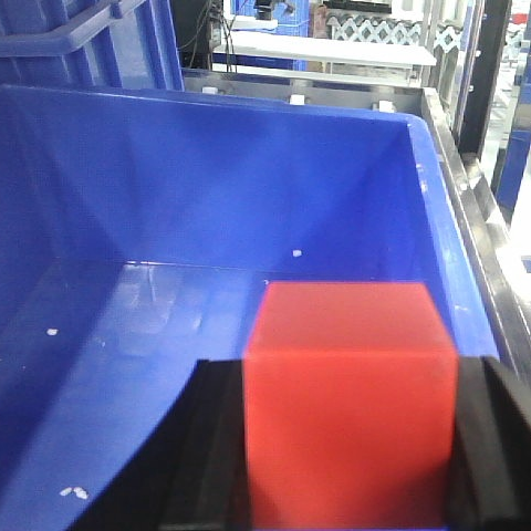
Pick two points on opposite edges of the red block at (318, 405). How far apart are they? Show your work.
Actual span ≈ 3.3 cm
Endpoints: (245, 405), (455, 405)
Apparent span = 455 - 245 = 210 px
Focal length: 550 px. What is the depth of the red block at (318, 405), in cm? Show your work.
Distance from the camera = focal length × actual span / apparent span = 550 × 3.3 / 210 = 8.6 cm
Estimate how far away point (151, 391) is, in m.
0.416
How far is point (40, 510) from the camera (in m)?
0.340
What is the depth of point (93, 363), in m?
0.433
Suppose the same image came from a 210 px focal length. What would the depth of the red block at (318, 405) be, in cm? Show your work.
Distance from the camera = focal length × actual span / apparent span = 210 × 3.3 / 210 = 3.3 cm
